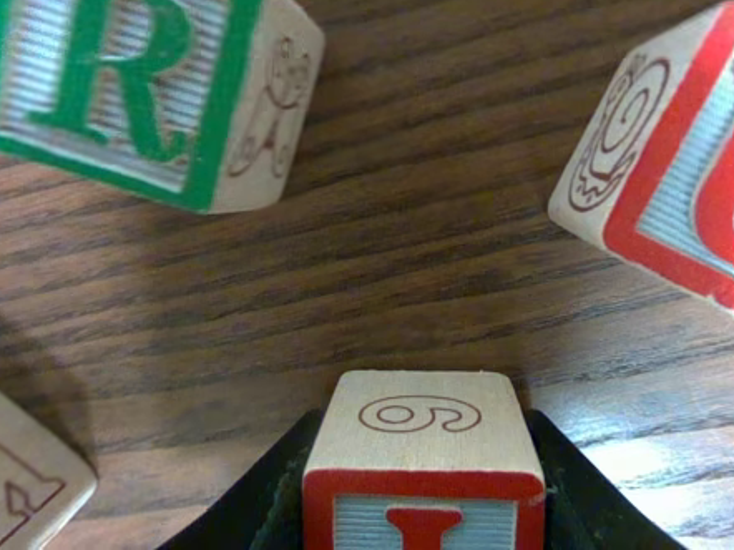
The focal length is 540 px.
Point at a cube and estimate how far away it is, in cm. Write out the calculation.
Location: (422, 477)
Endpoints: (308, 460), (537, 460)
Size in pixels = 537 - 308 = 229 px
True size ≈ 2.9 cm
Depth = focal length * true size / size in pixels = 540 * 2.9 / 229 = 6.8 cm
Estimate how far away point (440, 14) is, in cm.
8.5
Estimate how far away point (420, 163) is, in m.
0.090
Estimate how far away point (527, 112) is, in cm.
8.8
